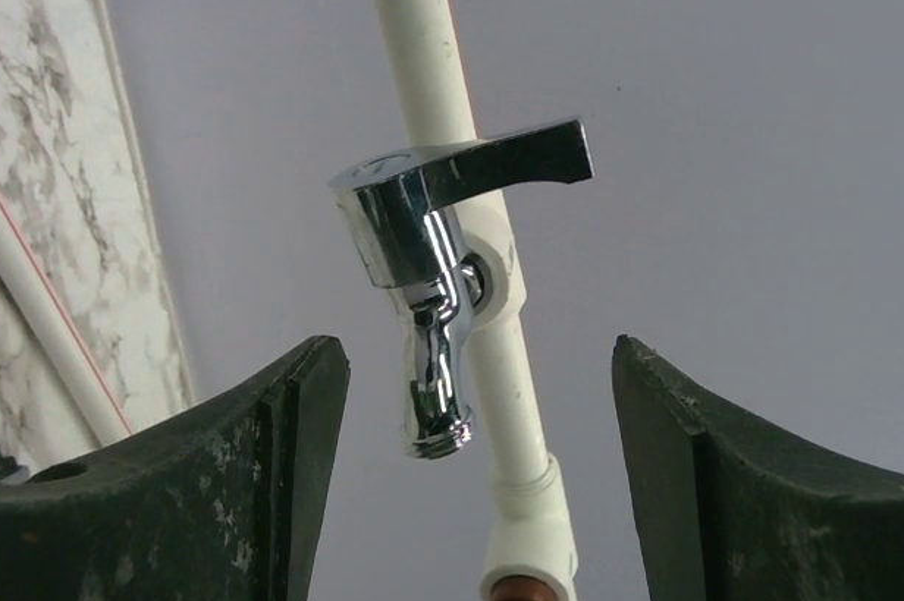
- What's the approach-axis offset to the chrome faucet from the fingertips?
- 1 in
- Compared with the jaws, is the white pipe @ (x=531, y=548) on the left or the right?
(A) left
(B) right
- (B) right
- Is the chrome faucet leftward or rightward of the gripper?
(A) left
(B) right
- (A) left
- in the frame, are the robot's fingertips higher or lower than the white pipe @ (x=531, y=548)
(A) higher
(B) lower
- (A) higher
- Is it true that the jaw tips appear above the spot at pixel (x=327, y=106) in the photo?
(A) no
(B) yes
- (A) no
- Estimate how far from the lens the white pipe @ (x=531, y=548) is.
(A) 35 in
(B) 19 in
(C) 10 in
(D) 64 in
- (C) 10 in
